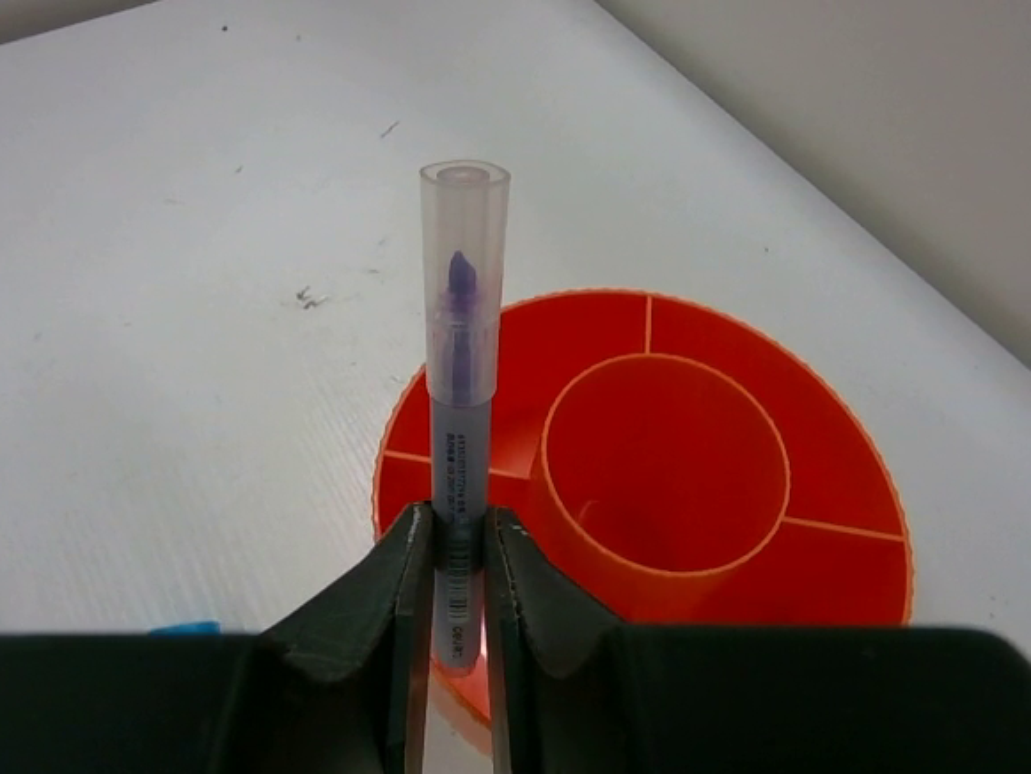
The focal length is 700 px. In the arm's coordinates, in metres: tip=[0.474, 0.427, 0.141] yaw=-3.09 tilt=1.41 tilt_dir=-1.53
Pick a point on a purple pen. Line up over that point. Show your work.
Purple pen: at (464, 320)
Spot straight below the gripper: (457, 521)
Offset right in the image ~ -0.003 m
Offset up in the image ~ 0.009 m
Image right, in the arm's axes = (cos(yaw), sin(yaw)) = (cos(-3.09), sin(-3.09)) = (-0.999, -0.052)
Image up, in the arm's axes = (-sin(yaw), cos(yaw)) = (0.052, -0.999)
Move = offset right * image right + offset up * image up = -0.003 * (-0.999, -0.052) + 0.009 * (0.052, -0.999) = (0.003, -0.009) m
Goal = tip + move = (0.474, 0.427) + (0.003, -0.009) = (0.477, 0.418) m
Length of the move = sqrt(0.003**2 + (-0.009)**2) = 0.009 m
Lined up already (within 0.02 m)? 0.009 < 0.02, so yes
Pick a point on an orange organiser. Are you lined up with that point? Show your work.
Orange organiser: at (854, 480)
Spot straight below the gripper: (457, 521)
Offset right in the image ~ 0.118 m
Offset up in the image ~ 0.033 m
Image right, in the arm's axes = (cos(yaw), sin(yaw)) = (cos(-3.09), sin(-3.09)) = (-0.999, -0.052)
Image up, in the arm's axes = (-sin(yaw), cos(yaw)) = (0.052, -0.999)
Move = offset right * image right + offset up * image up = 0.118 * (-0.999, -0.052) + 0.033 * (0.052, -0.999) = (-0.116, -0.039) m
Goal = tip + move = (0.474, 0.427) + (-0.116, -0.039) = (0.358, 0.388) m
Length of the move = sqrt((-0.116)**2 + (-0.039)**2) = 0.122 m
Lined up (within 0.02 m)? 0.122 >= 0.02, so no
